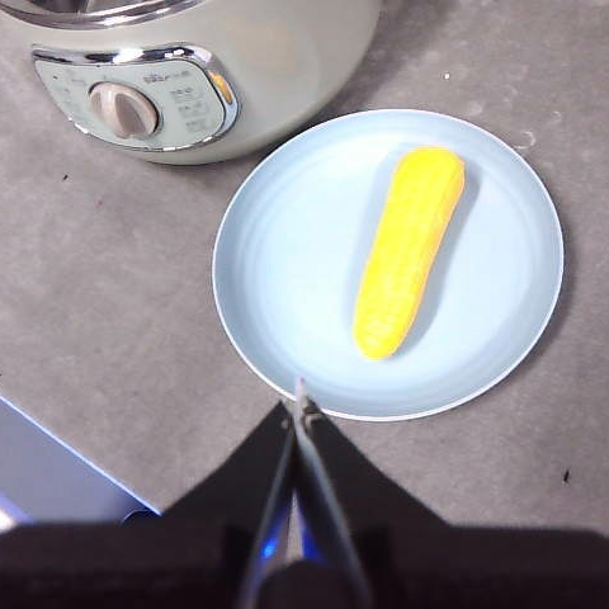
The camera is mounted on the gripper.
Considering true physical size, which is larger: the corn or the light-blue plate at column 296, row 231?
the light-blue plate

Pretend the robot grabs the light-blue plate at column 296, row 231 and brings it to the corn. Does the gripper carry it left or right in the frame?
right

